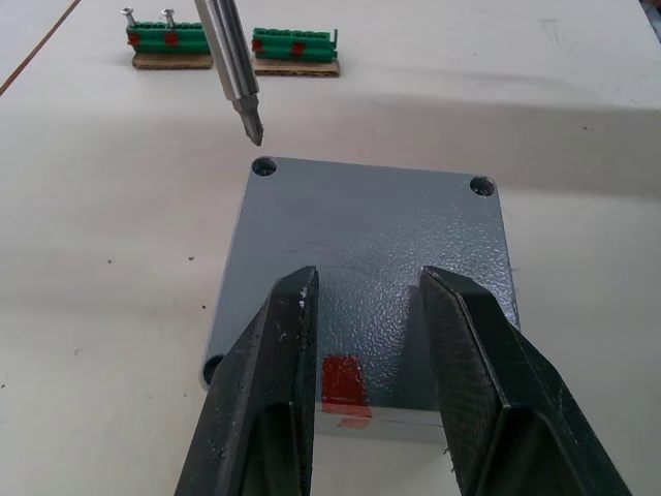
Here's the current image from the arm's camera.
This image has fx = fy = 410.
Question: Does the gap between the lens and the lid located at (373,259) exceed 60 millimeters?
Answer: Yes

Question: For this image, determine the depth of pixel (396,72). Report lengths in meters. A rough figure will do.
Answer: Approx. 0.24 meters

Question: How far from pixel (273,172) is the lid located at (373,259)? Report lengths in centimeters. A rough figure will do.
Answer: Approx. 4 centimeters

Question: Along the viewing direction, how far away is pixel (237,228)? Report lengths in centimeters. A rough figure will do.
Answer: Approx. 11 centimeters

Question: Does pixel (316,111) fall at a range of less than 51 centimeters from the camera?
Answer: Yes

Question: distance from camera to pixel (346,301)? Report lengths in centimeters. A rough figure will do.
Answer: Approx. 10 centimeters

